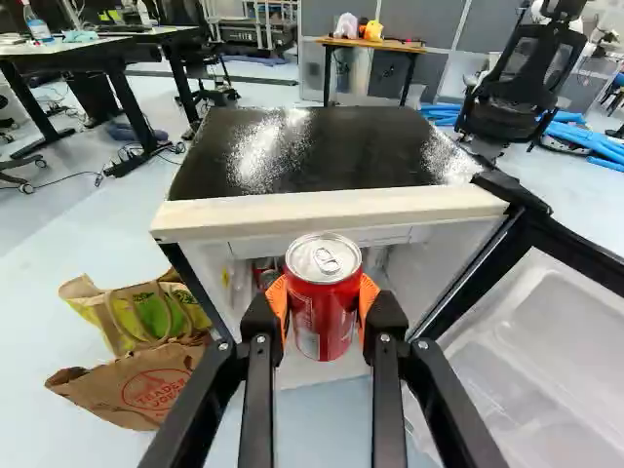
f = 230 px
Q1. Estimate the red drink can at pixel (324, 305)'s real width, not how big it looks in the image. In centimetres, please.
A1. 4.7

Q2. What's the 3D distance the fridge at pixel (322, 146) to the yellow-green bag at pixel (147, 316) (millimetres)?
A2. 883

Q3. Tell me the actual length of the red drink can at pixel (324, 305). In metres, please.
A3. 0.109

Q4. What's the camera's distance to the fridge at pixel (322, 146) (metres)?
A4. 0.388

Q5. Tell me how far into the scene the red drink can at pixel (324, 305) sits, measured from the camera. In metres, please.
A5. 0.159

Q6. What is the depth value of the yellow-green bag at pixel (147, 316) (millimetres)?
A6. 836

